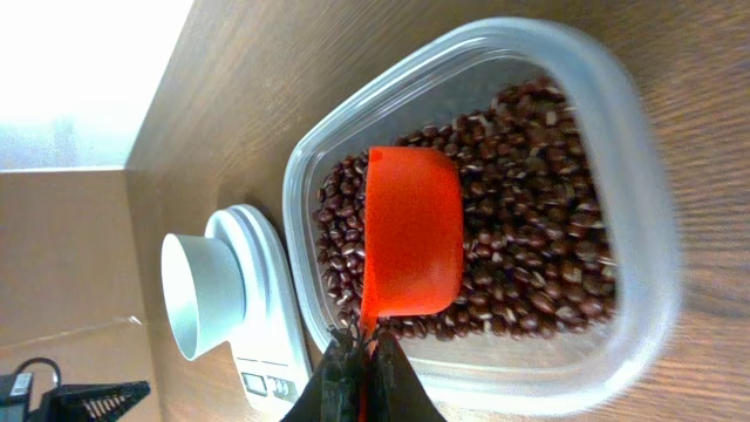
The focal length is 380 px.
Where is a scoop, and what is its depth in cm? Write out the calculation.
Position in the image: (413, 191)
Edges: (411, 315), (416, 148)
Size in the image = sqrt((416 - 411)**2 + (315 - 148)**2) = 167 px
Physical size ~ 5.6 cm
Distance from the camera = focal length * physical size / size in the image = 380 * 5.6 / 167 = 12.7 cm
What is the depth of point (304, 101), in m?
0.32
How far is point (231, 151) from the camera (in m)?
0.45
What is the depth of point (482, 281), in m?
0.15
